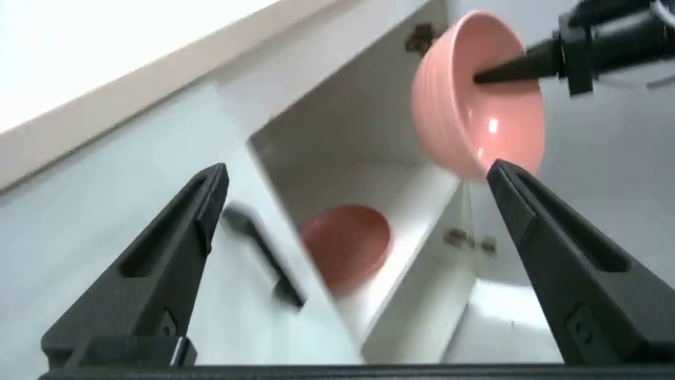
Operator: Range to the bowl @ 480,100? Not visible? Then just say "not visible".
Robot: About 37.7 cm from the camera.
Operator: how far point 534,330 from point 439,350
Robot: It's about 25.3 cm.
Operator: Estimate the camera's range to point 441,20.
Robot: Looks like 48.6 cm.
